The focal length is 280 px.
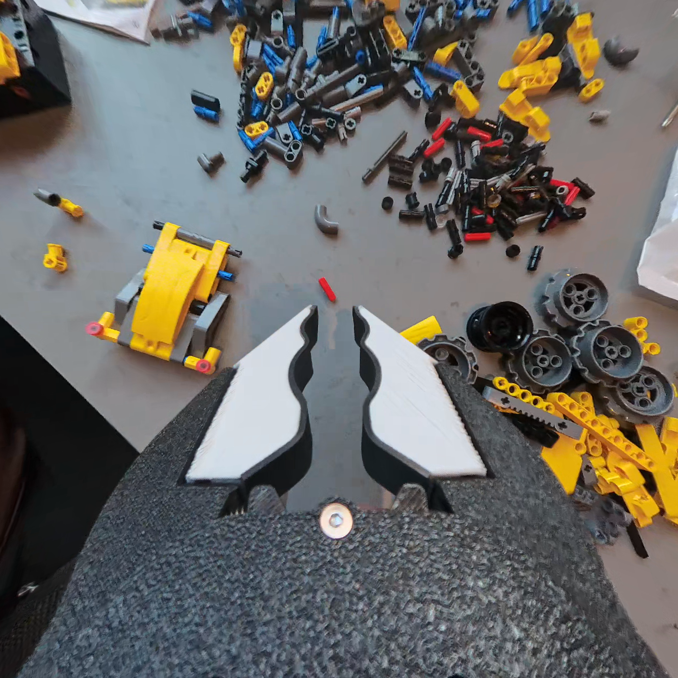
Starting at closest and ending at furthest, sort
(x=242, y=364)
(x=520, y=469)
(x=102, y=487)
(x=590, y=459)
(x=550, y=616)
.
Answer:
(x=550, y=616) → (x=520, y=469) → (x=242, y=364) → (x=590, y=459) → (x=102, y=487)

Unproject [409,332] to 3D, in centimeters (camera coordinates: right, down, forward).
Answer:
(4.4, -0.4, 17.9)

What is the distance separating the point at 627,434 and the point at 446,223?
0.175m

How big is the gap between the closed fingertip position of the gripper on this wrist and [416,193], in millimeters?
106

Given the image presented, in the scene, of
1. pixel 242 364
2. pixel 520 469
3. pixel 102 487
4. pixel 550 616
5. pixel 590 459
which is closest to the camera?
pixel 550 616

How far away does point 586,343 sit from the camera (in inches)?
6.50

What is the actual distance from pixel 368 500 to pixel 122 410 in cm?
16.7

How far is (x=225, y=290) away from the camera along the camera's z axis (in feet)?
0.611

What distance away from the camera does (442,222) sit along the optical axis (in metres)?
0.188

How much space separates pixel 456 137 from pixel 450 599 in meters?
0.234

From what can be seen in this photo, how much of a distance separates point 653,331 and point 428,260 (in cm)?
15.4

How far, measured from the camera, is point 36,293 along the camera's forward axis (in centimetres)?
18.4

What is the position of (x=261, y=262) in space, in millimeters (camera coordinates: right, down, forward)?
(-51, -50, 187)

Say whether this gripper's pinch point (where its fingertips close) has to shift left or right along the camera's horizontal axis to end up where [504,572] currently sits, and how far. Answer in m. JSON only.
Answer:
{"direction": "right", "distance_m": 0.027}

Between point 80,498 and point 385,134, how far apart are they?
1.294 feet

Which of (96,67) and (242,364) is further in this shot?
(96,67)

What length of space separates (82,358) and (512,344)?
269 millimetres

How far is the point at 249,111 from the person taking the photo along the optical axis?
0.615 feet

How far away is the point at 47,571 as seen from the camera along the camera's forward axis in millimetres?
259

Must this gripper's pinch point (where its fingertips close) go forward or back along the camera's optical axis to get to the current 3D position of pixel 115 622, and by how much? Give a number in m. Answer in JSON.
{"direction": "back", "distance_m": 0.113}

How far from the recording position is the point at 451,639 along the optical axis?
0.128ft

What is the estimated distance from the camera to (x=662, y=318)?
7.38 inches

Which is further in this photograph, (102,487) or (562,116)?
(102,487)

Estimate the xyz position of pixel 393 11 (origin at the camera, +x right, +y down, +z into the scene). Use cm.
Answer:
(3.7, -21.9, 19.0)

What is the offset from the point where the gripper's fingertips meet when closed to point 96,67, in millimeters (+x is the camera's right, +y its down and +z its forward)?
(-162, -168, 38)

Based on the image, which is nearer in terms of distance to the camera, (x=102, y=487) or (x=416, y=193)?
(x=416, y=193)

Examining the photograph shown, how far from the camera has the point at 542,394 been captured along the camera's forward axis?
0.587ft
